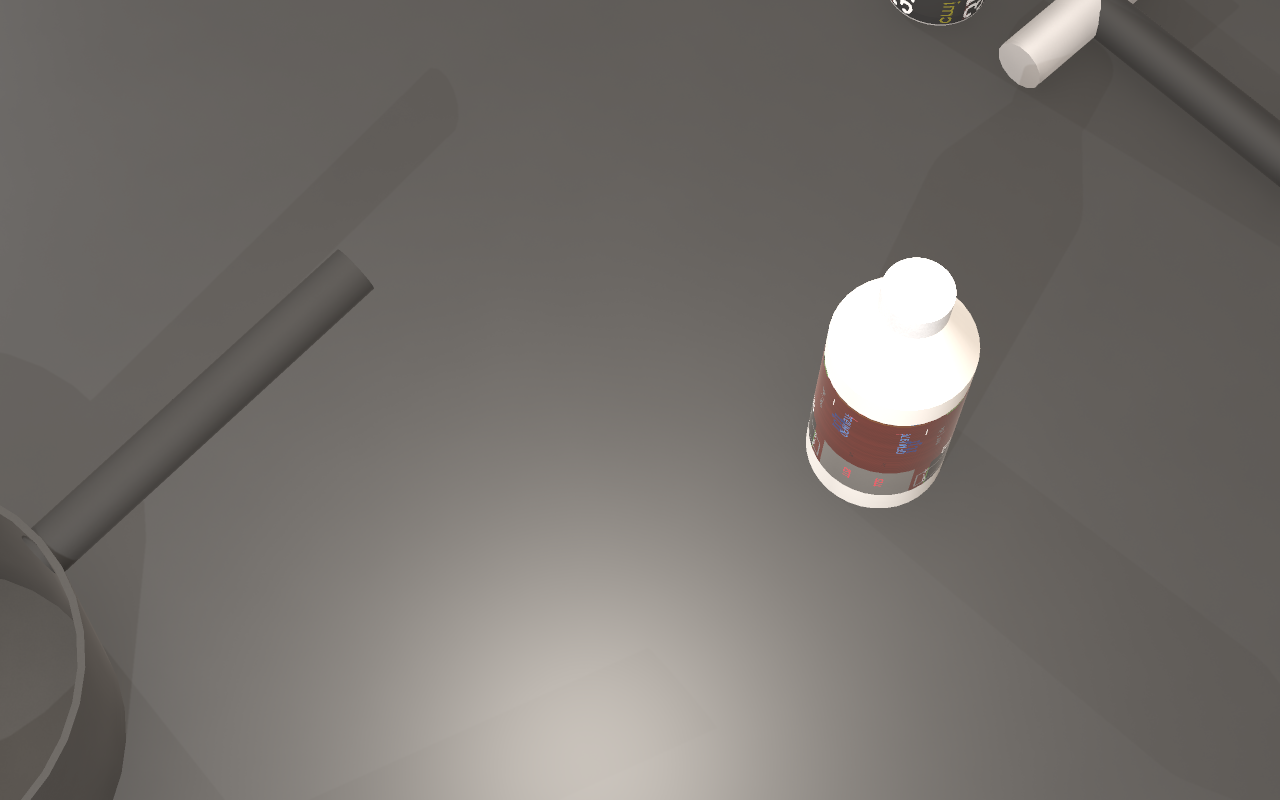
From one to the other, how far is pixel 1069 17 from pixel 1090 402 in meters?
0.201

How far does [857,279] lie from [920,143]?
0.084 m

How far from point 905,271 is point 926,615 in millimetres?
174

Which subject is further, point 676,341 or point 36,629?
point 676,341

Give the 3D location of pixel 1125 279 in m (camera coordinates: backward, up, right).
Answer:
(-1.027, 0.058, 0.232)

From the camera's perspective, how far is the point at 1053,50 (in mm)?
1056

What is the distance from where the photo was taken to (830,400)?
2.991 ft

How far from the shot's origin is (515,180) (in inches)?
41.09

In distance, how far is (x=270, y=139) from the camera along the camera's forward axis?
1051mm

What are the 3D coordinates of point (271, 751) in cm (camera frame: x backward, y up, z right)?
(-91.6, -15.0, -15.7)

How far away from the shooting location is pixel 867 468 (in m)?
0.935

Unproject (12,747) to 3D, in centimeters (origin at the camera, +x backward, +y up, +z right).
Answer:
(-91.0, -14.7, -26.6)

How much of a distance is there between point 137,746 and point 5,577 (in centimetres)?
9.8

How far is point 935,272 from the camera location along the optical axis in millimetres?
858

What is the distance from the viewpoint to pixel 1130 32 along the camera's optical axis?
3.481ft

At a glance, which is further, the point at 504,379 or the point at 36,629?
the point at 504,379

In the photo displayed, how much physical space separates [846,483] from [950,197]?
17.2cm

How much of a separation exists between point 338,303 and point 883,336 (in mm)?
222

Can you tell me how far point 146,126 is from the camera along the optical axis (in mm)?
1053

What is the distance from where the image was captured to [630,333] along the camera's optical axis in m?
1.008
